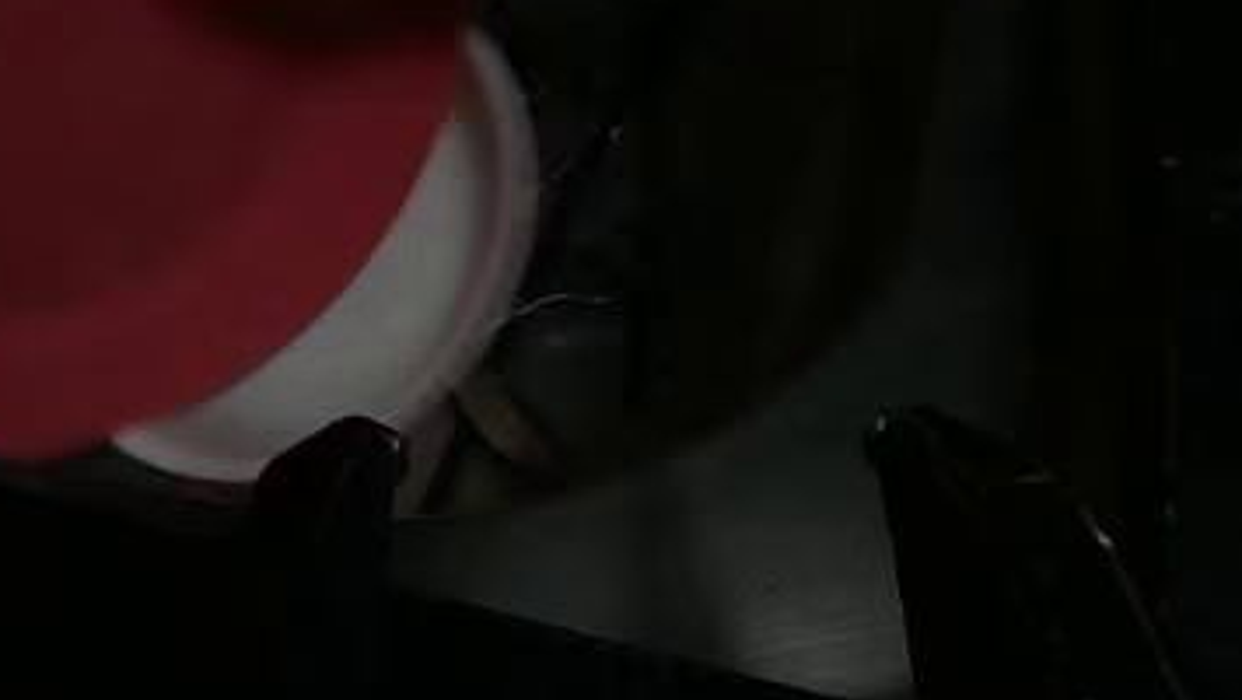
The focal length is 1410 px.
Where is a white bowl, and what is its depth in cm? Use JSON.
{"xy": [421, 309], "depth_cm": 35.0}
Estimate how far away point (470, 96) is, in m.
0.36
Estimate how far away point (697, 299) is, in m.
0.37
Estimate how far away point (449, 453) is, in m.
0.34
